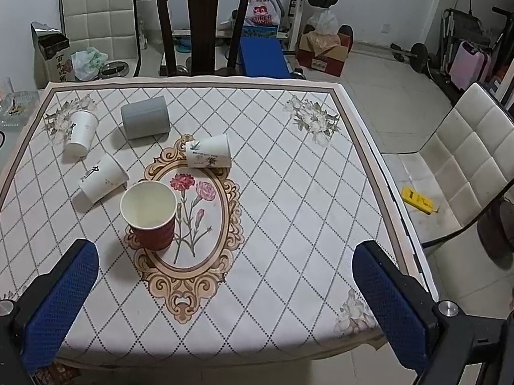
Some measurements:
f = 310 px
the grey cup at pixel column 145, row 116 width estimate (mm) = 101
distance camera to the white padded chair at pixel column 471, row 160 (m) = 0.858
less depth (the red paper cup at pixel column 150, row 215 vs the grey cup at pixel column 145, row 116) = red paper cup
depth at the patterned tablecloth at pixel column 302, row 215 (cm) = 57.3
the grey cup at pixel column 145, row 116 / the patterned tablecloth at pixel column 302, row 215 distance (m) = 0.380
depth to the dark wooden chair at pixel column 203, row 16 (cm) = 130.1
